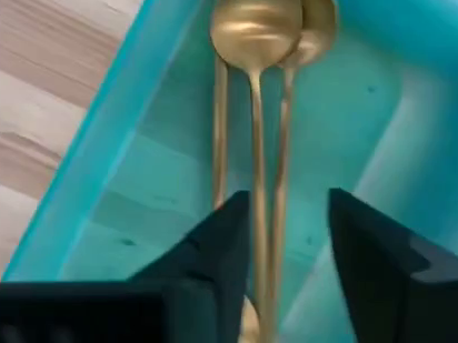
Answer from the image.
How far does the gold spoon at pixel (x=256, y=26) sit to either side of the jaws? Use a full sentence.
Lining my fingers up with the gold spoon at pixel (x=256, y=26) takes a sideways move of 1.1 cm left.
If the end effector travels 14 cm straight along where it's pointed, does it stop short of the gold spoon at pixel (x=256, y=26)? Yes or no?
no
